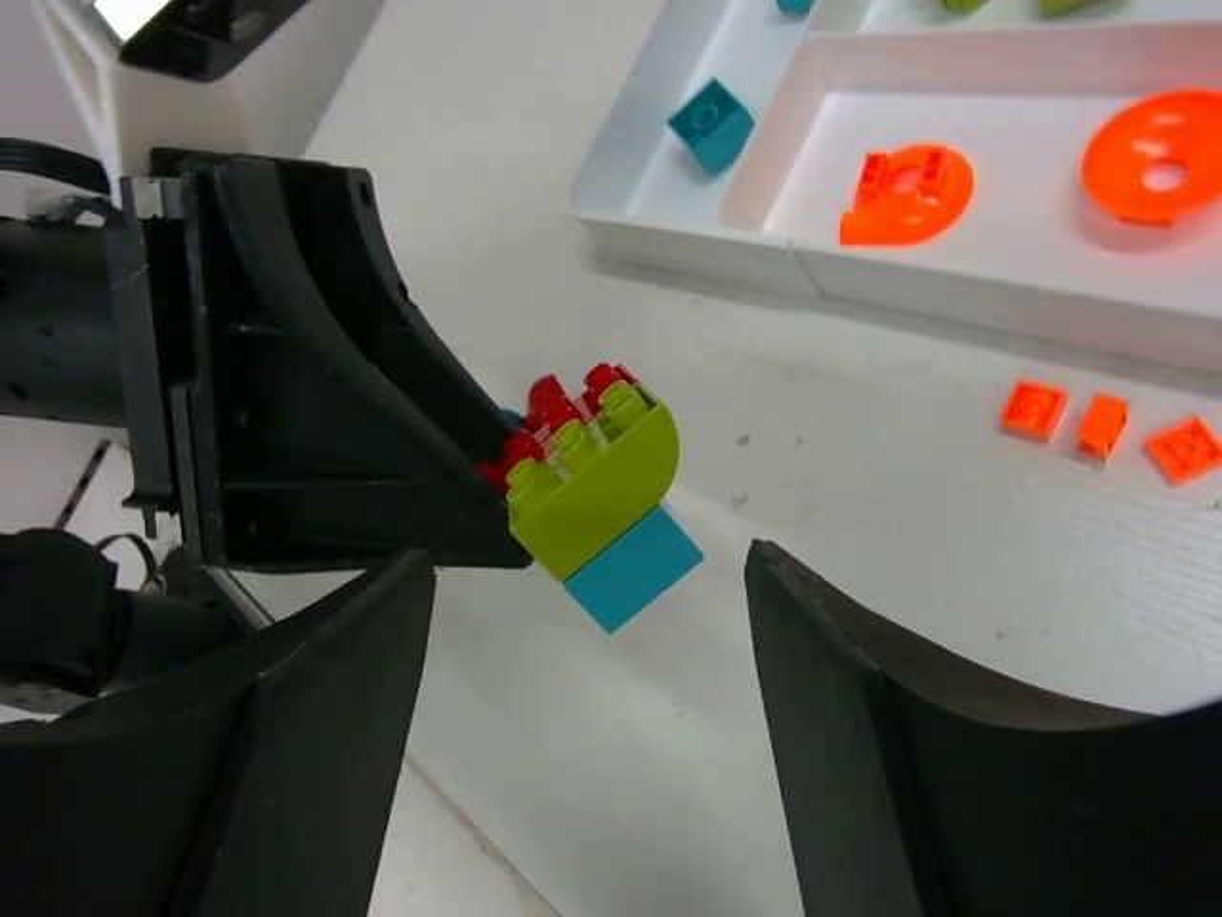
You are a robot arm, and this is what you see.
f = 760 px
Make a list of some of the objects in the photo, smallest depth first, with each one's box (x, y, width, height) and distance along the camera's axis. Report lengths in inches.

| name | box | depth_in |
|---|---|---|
| orange plastic toy part | [1146, 416, 76, 69] | 9.1 |
| small orange toy brick | [1079, 395, 49, 65] | 9.2 |
| orange plastic toy part | [1083, 90, 139, 137] | 9.9 |
| orange plastic toy part | [1001, 380, 66, 61] | 10.1 |
| white divided tray | [573, 0, 649, 371] | 11.6 |
| orange plastic toy part | [840, 145, 134, 101] | 11.7 |

